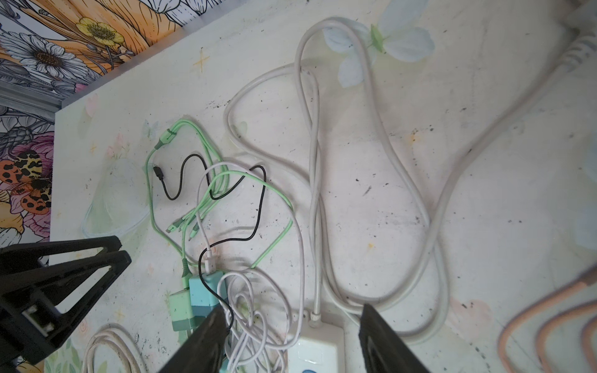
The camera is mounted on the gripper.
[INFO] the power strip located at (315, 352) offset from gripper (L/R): 2 cm to the right
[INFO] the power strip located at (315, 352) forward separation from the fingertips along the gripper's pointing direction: 5 cm
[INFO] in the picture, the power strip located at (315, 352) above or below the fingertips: below
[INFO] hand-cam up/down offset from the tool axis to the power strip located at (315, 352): 12 cm down
